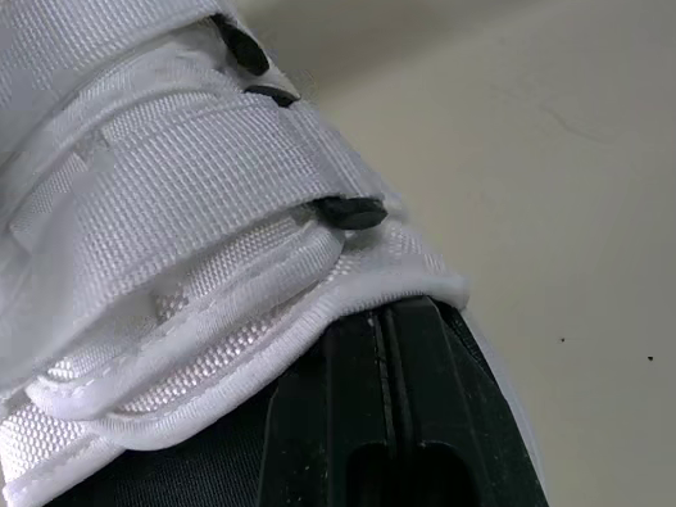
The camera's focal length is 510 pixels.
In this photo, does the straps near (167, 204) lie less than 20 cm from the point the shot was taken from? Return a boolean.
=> True
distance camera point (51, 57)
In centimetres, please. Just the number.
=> 9.3
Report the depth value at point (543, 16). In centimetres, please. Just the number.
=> 16.8
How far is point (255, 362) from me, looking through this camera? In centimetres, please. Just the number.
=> 7.2
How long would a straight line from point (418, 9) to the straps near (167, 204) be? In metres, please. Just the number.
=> 0.147
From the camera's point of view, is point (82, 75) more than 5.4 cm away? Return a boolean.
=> True
